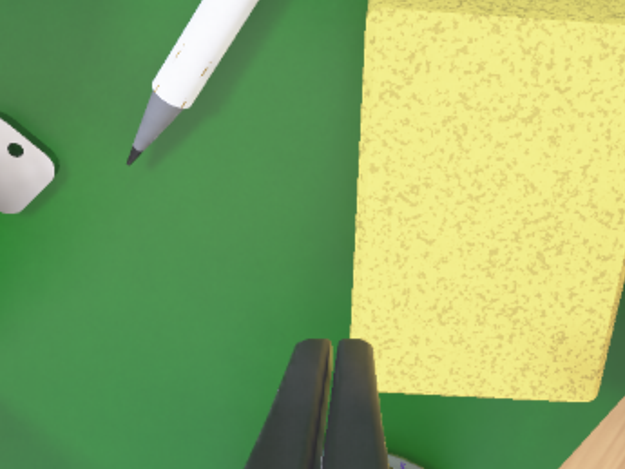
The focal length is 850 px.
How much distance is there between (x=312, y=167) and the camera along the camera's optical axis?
21.9 cm

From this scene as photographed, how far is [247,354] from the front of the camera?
0.251 m

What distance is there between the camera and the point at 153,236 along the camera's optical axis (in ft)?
0.767

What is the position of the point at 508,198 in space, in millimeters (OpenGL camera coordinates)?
(41, 8, -173)

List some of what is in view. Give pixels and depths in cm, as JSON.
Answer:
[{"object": "sponge", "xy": [500, 176], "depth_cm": 17.1}]

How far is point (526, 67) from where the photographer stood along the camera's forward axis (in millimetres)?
159

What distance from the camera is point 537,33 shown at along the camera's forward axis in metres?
0.155

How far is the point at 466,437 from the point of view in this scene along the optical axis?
0.261 m

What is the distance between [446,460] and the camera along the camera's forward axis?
266 millimetres

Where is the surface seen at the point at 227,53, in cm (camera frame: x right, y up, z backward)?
(-2.0, 4.4, -20.6)

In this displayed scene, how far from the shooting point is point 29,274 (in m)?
0.243
